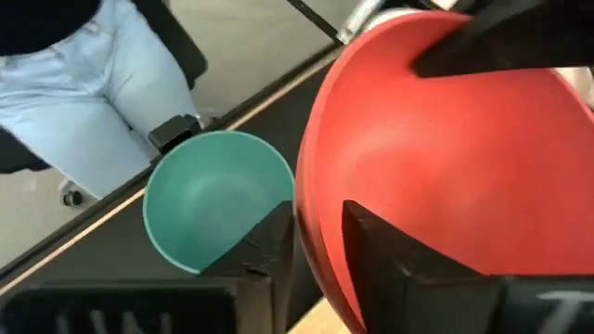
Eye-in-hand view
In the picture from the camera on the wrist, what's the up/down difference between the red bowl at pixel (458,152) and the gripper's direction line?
Up by 4 millimeters.
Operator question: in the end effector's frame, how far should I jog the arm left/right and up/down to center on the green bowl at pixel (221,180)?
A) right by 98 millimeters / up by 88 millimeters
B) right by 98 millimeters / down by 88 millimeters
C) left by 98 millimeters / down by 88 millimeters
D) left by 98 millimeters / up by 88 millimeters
C)
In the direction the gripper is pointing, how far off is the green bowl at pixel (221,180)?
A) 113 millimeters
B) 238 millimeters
B)
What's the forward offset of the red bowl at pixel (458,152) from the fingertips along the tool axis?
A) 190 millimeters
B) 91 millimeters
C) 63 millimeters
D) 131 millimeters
C)
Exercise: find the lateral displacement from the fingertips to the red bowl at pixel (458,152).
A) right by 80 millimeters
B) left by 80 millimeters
A)
